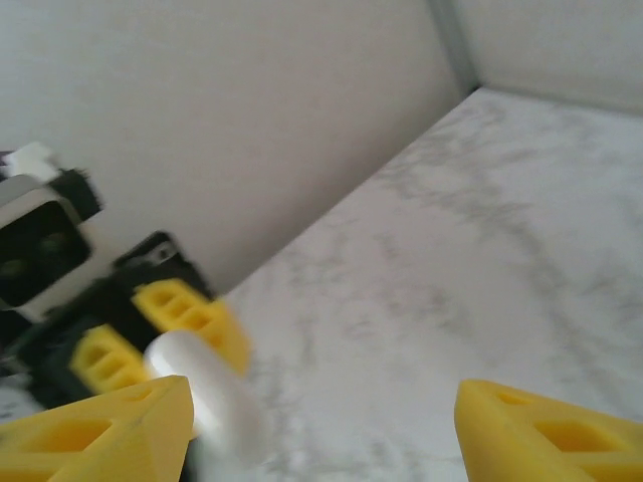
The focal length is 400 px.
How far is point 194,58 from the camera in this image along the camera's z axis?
1.924 feet

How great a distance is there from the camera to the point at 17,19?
1.600ft

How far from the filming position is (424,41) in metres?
0.717

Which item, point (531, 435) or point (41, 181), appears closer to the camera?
point (531, 435)

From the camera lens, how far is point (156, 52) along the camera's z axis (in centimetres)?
56.4

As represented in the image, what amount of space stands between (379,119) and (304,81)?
16.7cm

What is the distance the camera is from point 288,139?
2.304ft

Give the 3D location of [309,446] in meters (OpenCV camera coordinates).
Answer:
(-0.013, 0.224, 0.437)

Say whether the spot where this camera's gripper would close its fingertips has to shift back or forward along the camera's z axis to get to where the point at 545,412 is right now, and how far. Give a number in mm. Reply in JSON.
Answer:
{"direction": "back", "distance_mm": 22}

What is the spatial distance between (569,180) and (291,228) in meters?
0.472

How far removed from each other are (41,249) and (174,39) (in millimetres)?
510

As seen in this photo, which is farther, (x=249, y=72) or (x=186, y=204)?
(x=186, y=204)

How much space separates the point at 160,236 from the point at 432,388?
1.024 ft

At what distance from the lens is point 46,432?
2.63 inches

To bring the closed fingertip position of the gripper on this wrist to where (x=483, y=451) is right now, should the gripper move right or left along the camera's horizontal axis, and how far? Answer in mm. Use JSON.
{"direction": "right", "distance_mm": 32}

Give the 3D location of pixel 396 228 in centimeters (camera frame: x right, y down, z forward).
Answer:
(11.2, -2.4, 59.7)

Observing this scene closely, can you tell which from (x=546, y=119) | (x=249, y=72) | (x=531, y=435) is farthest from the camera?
(x=249, y=72)

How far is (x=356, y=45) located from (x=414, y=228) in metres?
0.340

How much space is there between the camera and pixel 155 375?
151 millimetres

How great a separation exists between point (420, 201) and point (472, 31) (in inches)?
13.18

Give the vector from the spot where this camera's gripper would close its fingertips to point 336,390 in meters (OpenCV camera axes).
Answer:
(0.017, 0.137, 0.373)

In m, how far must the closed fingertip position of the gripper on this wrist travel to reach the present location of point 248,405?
0.055

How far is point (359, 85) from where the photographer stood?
2.324ft

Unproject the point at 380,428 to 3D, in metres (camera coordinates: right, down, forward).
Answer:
(0.061, 0.190, 0.408)

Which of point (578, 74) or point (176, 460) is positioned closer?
point (176, 460)

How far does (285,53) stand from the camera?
635 millimetres

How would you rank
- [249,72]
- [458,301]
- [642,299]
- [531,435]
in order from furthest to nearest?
[249,72]
[458,301]
[642,299]
[531,435]
